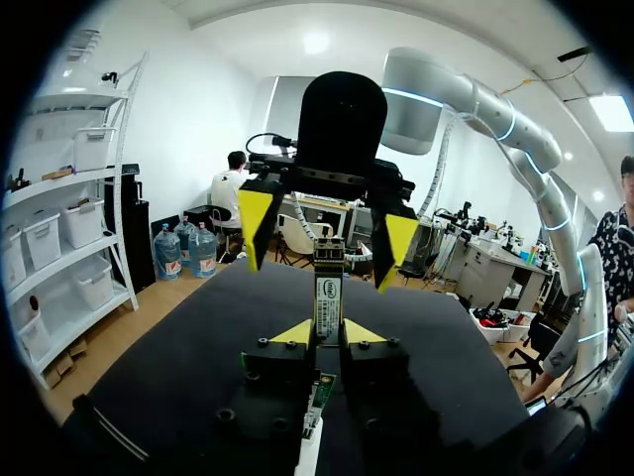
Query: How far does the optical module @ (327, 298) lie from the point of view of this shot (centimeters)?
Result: 10.2 centimeters.
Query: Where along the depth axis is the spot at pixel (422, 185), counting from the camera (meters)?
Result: 2.711 meters.
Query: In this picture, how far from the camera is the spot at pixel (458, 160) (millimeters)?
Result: 2490 millimeters.
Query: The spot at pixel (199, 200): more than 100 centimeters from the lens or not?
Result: Yes.
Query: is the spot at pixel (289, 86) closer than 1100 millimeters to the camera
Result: No.
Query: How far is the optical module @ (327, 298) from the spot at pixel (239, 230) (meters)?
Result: 2.167 meters.
